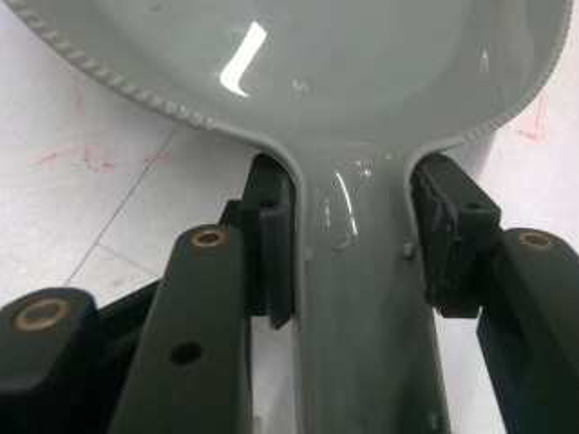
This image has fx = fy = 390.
Give an estimate of the distance between pixel (x=208, y=60) and pixel (x=187, y=118). Answer in centimetres. A rough figure will do.
Answer:
3
I need to know which of pixel (x=208, y=60) and pixel (x=274, y=188) is farther from the camera.
Answer:
pixel (x=208, y=60)
What distance separates pixel (x=476, y=377) from the camera (centimetres)? A rough figure will do.
Answer:
13
What distance is pixel (x=569, y=210) from the camera at (centimetres)? A rough figure will do.
Answer:
15
Guess how far pixel (x=114, y=129) is from the lens. Answer in centimetres. A rough figure will do.
Answer:
13
pixel (x=187, y=118) or pixel (x=512, y=183) nearer to camera
Answer:
pixel (x=187, y=118)
Pixel (x=274, y=188) from pixel (x=114, y=129), distance (centimetres)? A rough figure will do.
Answer:
7
